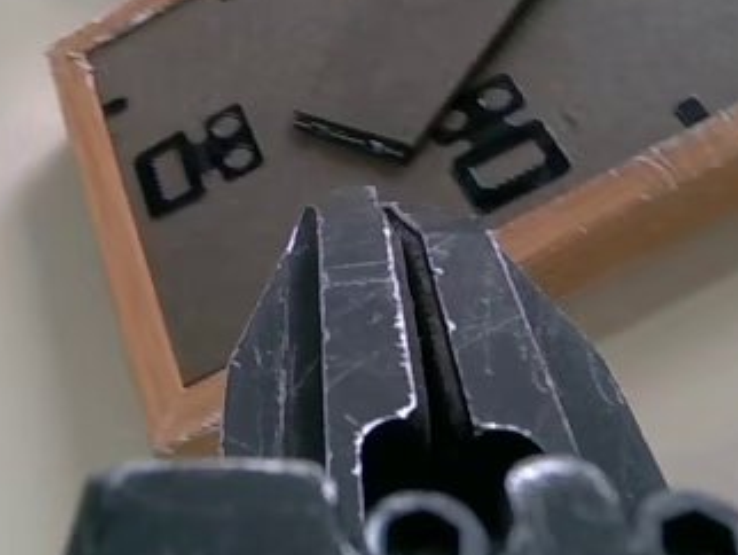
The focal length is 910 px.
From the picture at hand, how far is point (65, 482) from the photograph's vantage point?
0.644 feet

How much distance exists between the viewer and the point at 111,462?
0.197 m

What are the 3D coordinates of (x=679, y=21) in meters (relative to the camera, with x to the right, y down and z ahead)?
(0.061, -0.050, 0.177)

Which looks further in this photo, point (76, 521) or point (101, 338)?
point (101, 338)

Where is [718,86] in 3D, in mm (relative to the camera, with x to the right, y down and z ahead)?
(64, -35, 168)

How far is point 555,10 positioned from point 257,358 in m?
0.137

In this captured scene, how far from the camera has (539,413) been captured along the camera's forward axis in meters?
0.065

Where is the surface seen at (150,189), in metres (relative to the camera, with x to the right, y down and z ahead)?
(-0.048, -0.020, 0.197)

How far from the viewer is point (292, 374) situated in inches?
2.73

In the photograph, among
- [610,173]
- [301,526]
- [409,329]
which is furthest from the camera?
[610,173]

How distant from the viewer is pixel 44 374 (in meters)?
0.212

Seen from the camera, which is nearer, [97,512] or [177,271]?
[97,512]

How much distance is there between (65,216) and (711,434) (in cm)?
16.3

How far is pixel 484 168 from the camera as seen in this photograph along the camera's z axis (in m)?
0.174

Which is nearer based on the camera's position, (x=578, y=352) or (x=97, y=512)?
(x=97, y=512)

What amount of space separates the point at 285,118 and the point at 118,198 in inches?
1.64

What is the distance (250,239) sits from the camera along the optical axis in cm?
18.3

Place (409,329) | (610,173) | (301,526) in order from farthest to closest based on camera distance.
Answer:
(610,173)
(409,329)
(301,526)

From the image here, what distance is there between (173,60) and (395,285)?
0.516 feet

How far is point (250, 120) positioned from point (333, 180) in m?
0.028

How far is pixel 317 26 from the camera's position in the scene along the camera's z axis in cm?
20.4

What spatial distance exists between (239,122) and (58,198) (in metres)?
0.071

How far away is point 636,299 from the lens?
0.588 feet
